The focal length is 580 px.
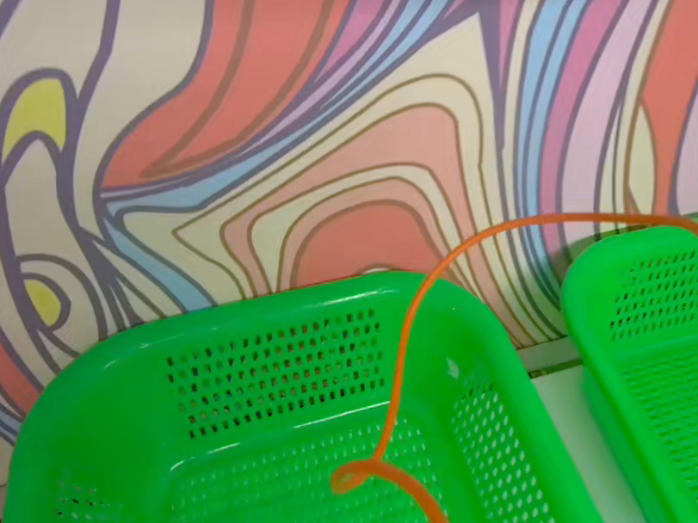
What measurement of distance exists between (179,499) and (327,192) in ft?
0.684

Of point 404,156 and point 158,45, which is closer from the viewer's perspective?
point 158,45

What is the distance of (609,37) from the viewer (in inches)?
12.29

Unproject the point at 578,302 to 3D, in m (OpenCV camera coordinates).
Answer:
(0.151, 0.025, 0.357)

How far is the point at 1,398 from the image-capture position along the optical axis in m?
0.378

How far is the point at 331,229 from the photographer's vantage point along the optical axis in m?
0.355

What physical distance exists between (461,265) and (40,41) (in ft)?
0.854

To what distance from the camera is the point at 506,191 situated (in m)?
0.366

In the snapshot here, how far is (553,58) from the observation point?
0.313 metres

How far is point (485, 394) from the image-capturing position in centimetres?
34.1

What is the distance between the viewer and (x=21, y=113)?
0.912 feet

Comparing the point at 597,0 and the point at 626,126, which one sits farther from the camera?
the point at 626,126

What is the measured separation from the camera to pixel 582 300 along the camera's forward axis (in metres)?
0.358

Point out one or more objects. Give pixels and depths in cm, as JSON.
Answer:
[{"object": "green basket", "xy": [246, 314], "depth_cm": 36.5}]

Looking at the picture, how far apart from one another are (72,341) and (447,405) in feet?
0.767

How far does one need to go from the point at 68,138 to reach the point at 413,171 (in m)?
0.174

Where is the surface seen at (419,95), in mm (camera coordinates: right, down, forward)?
(40, -83, 312)

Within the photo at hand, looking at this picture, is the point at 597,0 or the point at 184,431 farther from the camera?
the point at 184,431
